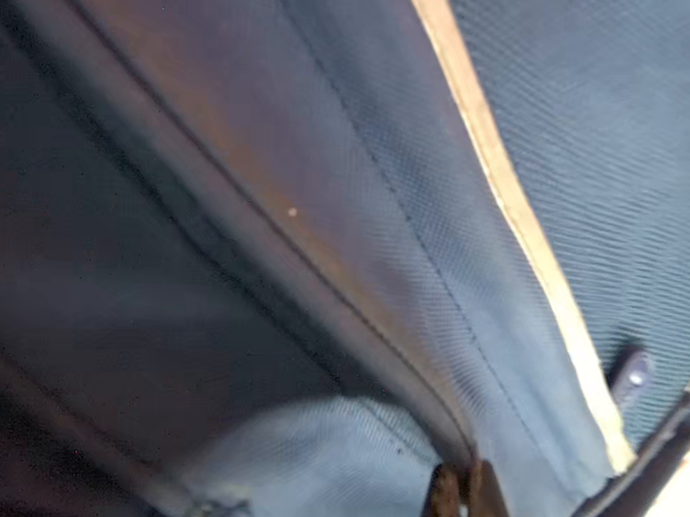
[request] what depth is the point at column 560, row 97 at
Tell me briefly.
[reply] Approximately 0.089 meters.
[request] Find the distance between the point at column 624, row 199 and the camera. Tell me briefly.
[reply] Somewhere near 0.106 meters.
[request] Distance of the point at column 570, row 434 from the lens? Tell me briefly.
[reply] Depth: 0.127 meters.
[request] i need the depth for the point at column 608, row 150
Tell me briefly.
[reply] About 0.098 meters from the camera.
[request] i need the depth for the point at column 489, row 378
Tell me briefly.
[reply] The depth is 0.109 meters.
